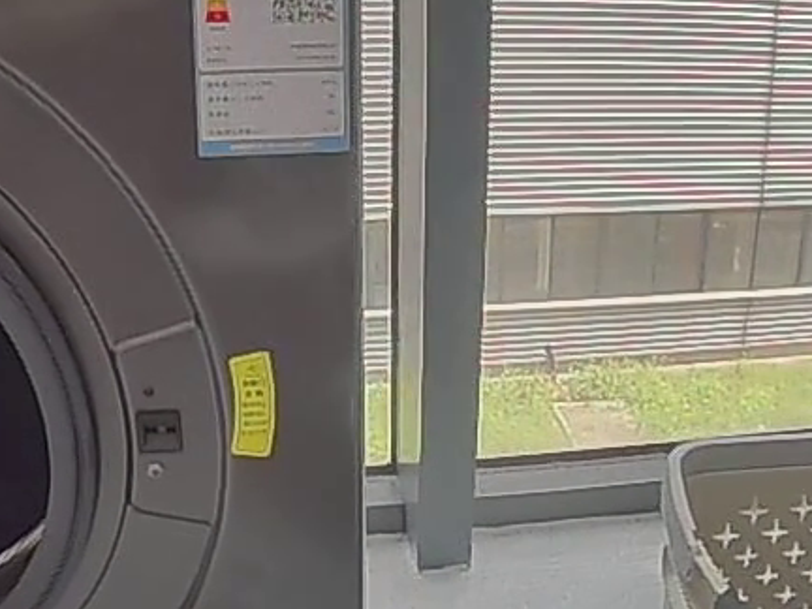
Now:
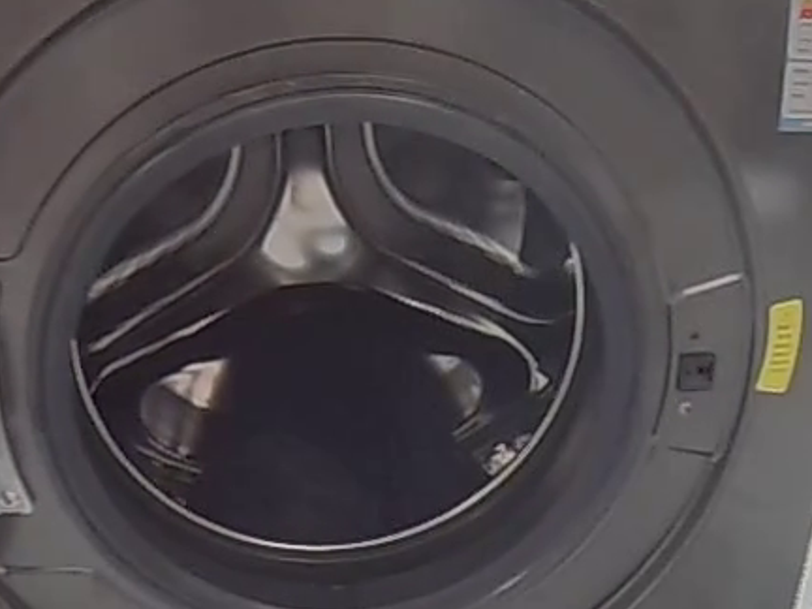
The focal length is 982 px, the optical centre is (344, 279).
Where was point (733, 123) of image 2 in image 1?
[152, 153]
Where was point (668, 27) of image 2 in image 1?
[42, 48]
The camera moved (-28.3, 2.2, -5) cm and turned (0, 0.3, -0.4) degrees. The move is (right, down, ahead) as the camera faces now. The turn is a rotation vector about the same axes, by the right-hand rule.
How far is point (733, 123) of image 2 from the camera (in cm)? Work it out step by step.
Match in image 1: (152, 153)
Lens distortion: too large to triangulate
Depth by eye ≈ 46.7 cm
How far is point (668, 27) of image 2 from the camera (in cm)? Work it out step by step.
Match in image 1: (42, 48)
Lens distortion: too large to triangulate
Depth by eye ≈ 44.7 cm
